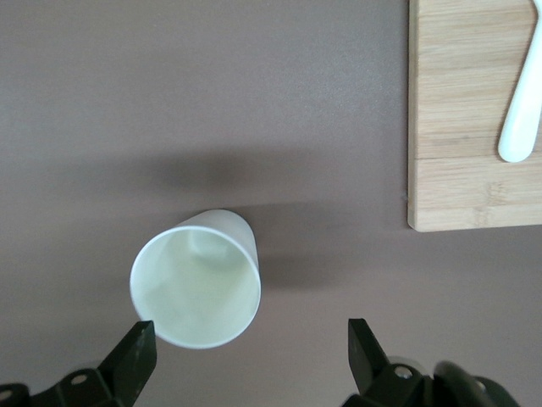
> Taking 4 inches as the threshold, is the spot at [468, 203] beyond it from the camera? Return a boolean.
True
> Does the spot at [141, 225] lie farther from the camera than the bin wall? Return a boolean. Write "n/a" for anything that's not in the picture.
n/a
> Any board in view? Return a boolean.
True
